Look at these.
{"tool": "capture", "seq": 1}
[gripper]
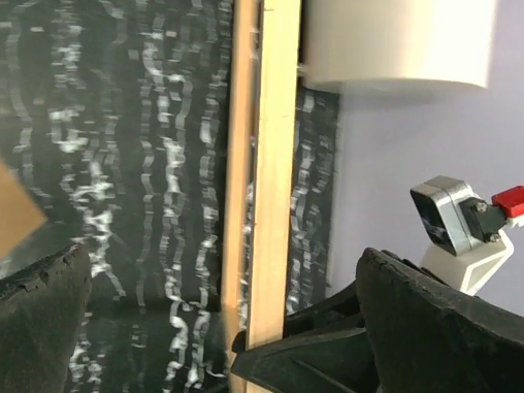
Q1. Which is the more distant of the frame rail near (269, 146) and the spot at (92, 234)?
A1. the spot at (92, 234)

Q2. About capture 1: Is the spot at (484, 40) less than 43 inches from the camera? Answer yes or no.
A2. yes

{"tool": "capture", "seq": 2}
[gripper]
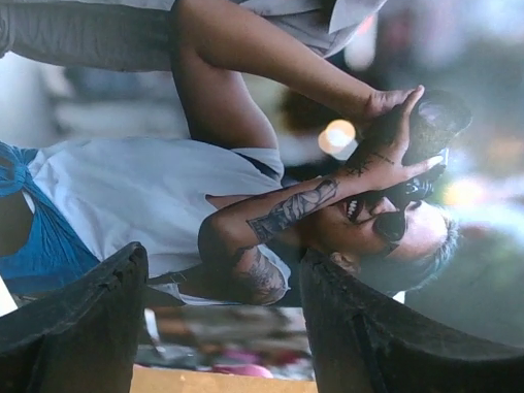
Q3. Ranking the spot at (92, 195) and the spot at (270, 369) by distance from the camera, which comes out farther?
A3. the spot at (270, 369)

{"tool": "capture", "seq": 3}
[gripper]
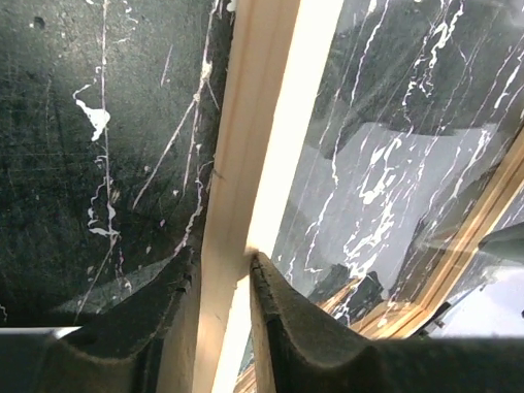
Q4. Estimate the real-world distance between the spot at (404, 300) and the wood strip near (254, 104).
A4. about 15.1 inches

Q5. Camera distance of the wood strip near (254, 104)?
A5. about 4.6 inches

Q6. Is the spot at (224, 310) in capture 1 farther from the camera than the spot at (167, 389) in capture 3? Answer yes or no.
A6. yes

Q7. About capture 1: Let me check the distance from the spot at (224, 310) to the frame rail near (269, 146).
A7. about 15.5 inches

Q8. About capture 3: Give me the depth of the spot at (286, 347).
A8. about 2.7 inches

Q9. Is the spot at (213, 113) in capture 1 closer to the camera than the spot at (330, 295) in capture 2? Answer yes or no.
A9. no

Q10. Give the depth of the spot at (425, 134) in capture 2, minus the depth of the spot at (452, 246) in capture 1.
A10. -6.0 inches

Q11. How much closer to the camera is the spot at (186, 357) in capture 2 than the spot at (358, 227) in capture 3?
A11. 2.5 inches

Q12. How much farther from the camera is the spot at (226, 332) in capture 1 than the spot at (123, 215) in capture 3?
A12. 19.3 inches

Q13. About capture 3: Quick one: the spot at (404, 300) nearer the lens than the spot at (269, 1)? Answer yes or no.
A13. no

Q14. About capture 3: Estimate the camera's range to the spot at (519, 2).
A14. about 8.7 inches

